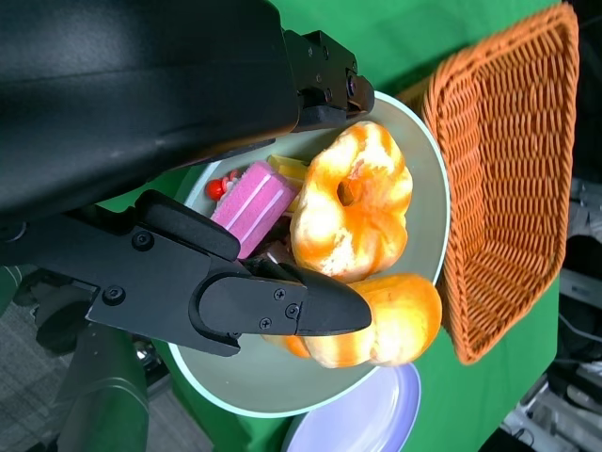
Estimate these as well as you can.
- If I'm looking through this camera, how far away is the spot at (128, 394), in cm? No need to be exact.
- About 43 cm from the camera.
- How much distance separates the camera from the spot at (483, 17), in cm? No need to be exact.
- Depth: 35 cm.
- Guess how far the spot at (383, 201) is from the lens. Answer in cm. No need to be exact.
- 19 cm or so.
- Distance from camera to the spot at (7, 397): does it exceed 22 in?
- yep
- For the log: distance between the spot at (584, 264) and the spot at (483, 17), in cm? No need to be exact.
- It's about 108 cm.
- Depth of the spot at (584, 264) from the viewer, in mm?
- 1122 mm, roughly.
